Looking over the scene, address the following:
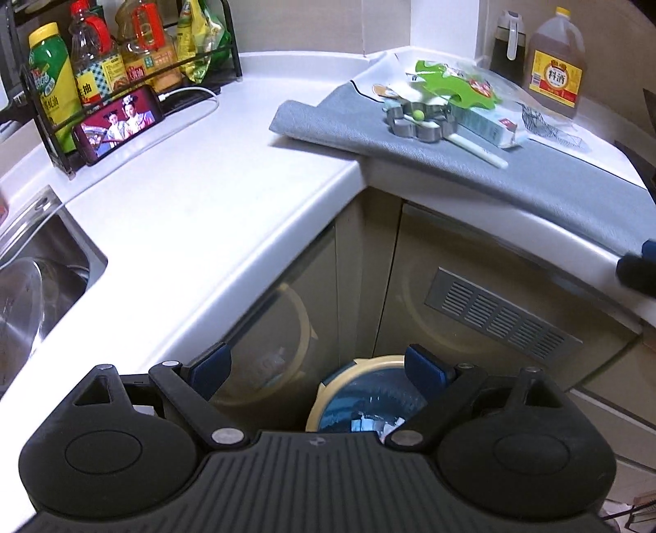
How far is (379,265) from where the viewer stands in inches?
16.93

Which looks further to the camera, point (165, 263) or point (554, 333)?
point (554, 333)

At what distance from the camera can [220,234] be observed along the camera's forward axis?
22.7 centimetres

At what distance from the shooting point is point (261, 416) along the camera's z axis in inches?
14.35

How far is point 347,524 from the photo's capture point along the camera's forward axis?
36 mm

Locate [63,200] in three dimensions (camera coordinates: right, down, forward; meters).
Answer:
(-0.365, -0.104, 0.309)

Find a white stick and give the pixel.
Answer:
(475, 149)

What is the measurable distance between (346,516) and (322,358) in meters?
0.456

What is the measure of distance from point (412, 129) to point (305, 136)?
0.391 ft

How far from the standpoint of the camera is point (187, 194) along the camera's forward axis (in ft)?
0.880

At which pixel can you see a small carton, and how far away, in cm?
[488, 127], 29.2 cm

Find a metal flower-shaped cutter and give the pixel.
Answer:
(422,121)

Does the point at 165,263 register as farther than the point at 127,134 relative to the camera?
No

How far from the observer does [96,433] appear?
4.9cm

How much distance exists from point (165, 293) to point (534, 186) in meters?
0.314

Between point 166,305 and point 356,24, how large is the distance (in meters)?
0.486

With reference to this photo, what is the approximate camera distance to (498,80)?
318mm

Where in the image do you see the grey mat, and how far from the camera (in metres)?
(553, 180), 0.250 metres

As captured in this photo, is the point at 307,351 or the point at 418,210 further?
the point at 307,351

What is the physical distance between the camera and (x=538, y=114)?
1.142 ft

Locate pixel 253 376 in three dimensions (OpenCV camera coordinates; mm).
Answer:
(-69, 107, 300)
